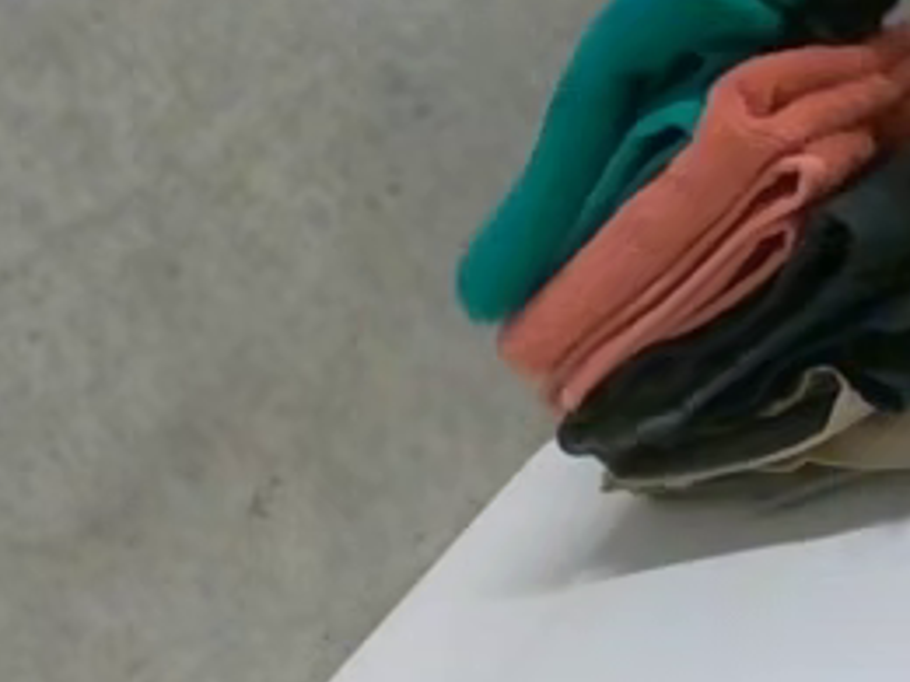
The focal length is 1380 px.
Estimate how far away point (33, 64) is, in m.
0.80
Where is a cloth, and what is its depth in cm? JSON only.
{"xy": [803, 120], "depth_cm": 53.0}
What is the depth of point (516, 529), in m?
0.85
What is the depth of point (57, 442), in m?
0.74
